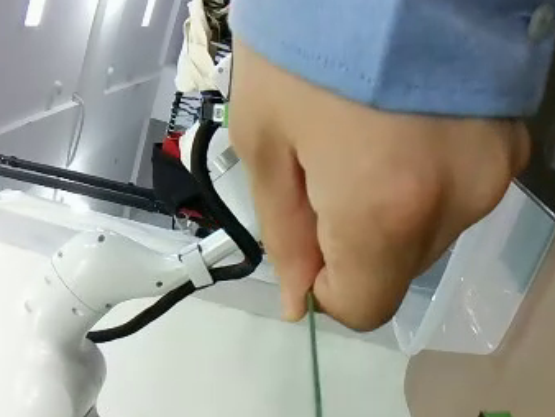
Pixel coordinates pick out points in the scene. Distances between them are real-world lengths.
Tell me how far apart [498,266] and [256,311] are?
139.1 cm

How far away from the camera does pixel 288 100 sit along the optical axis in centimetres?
16.9

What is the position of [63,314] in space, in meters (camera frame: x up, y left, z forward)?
(-0.134, 0.281, 0.729)

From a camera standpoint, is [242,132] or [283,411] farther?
[283,411]

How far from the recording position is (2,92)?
2.937 m

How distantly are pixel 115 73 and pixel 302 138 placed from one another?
4.992 meters

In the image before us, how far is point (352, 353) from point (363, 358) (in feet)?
0.139

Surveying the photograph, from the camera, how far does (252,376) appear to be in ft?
6.239

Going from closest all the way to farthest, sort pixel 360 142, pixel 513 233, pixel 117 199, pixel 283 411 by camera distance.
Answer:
pixel 360 142, pixel 513 233, pixel 283 411, pixel 117 199

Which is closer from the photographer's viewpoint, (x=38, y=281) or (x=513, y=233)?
(x=513, y=233)

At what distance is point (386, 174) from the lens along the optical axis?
0.158 meters

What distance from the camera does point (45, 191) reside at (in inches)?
92.18

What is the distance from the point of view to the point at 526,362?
0.526 metres

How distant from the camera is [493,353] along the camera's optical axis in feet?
1.967

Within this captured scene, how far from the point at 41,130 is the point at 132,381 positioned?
2.250 m

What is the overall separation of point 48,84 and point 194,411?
2.505 metres

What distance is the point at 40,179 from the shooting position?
2098 millimetres

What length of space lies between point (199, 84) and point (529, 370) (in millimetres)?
1502

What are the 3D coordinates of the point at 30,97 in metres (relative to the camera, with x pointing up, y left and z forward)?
(0.688, 1.492, 3.336)

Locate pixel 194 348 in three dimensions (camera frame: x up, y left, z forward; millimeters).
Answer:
(-455, 274, 1884)

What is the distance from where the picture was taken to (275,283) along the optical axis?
2.071 m

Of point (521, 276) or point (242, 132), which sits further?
point (521, 276)

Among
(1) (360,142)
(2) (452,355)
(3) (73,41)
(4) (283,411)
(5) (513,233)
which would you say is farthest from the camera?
(3) (73,41)
